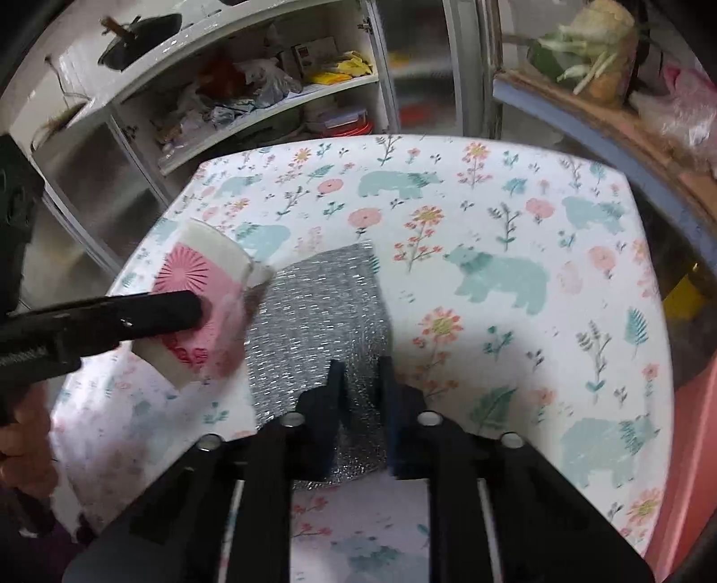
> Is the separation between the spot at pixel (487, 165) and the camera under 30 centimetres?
yes
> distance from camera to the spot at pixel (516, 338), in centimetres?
12.4 centimetres
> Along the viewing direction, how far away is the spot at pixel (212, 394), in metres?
0.141 metres
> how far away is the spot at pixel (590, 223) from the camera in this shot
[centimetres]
14.6 centimetres
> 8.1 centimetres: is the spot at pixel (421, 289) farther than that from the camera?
yes
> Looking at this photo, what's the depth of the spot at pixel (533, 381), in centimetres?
11.0 centimetres
